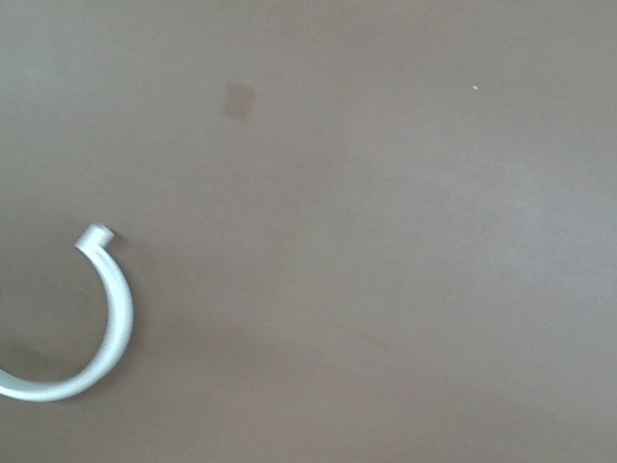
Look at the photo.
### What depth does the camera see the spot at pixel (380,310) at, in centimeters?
About 53.3 cm.

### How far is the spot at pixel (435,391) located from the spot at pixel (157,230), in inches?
About 11.8 in.

